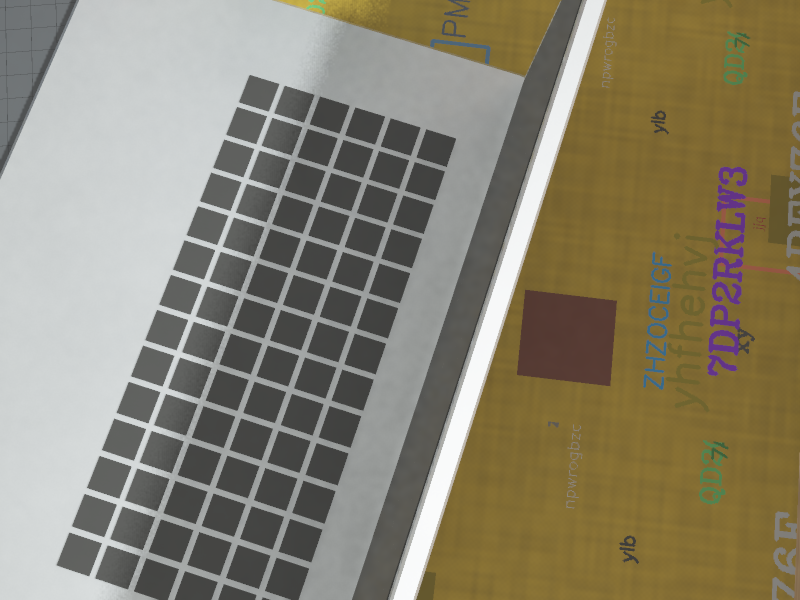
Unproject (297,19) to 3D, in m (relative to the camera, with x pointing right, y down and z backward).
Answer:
(-0.053, -0.146, -0.785)

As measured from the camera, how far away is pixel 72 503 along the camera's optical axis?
27.78 inches

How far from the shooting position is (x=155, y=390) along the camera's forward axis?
72.2 cm

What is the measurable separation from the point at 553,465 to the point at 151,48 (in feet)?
0.969

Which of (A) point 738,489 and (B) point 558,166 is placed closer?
(A) point 738,489

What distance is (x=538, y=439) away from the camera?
733mm

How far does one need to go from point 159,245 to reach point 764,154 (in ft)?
1.028

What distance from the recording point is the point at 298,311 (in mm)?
737

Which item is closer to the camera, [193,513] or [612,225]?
[193,513]

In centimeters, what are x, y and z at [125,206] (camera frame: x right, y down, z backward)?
(-13.7, -4.7, -75.1)

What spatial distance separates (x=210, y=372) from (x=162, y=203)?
91 mm

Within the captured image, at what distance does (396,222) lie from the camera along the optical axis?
751mm

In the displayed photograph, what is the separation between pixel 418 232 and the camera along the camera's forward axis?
75.1cm

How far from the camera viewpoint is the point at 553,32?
0.658 metres

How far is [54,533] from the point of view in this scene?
70.1 centimetres

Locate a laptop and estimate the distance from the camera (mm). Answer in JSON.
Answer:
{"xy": [256, 295], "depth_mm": 738}

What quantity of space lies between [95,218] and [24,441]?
116 millimetres
